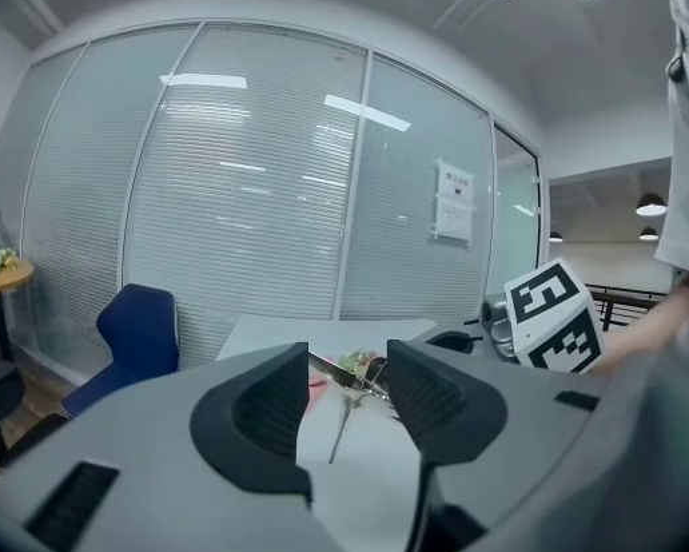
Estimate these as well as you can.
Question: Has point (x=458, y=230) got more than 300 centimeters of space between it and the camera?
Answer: nope

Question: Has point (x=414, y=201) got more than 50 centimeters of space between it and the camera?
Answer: yep

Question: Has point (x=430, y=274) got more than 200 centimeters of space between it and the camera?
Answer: nope

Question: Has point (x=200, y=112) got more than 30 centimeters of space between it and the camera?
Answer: yep

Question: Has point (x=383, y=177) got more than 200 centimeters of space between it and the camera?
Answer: nope

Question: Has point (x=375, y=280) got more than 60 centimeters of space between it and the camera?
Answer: yep

